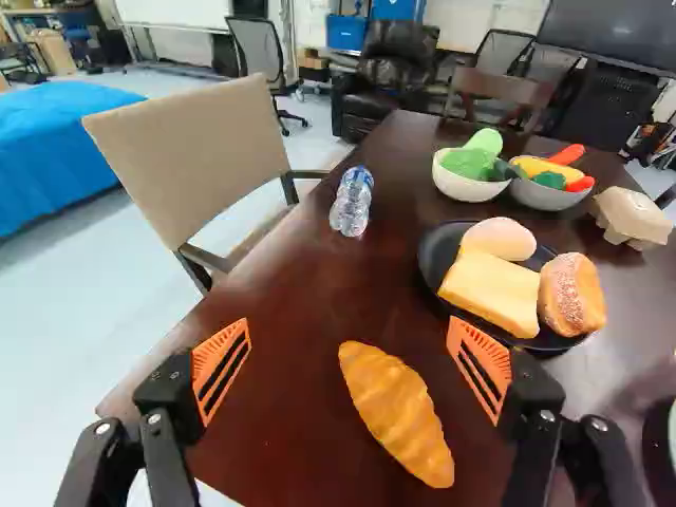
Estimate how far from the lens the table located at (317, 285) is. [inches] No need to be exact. It's roughly 14 inches from the lens.
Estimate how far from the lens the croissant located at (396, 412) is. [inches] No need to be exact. It's roughly 8 inches from the lens.
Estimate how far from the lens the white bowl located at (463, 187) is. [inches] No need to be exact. It's roughly 20 inches from the lens.
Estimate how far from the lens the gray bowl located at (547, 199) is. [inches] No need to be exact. It's roughly 20 inches from the lens.
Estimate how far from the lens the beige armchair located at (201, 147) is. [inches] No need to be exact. It's roughly 23 inches from the lens.
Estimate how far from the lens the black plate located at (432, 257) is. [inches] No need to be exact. It's roughly 16 inches from the lens.
